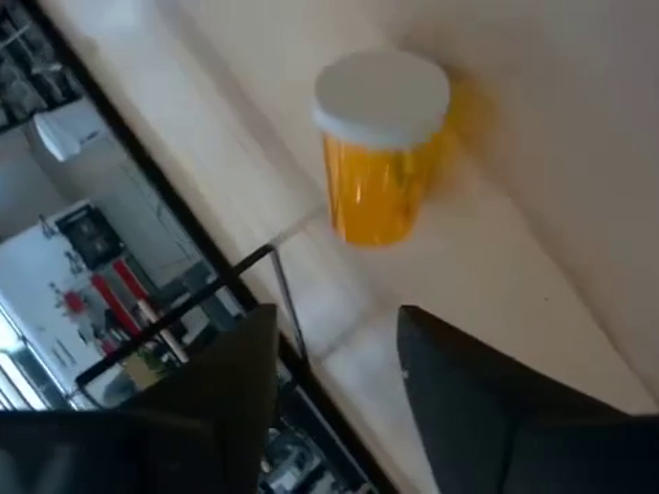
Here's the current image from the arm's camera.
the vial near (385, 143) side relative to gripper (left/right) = right
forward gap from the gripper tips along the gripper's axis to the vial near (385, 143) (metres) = 0.05
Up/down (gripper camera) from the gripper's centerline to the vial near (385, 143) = up
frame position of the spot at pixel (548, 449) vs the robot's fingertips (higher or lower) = lower
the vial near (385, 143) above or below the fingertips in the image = above
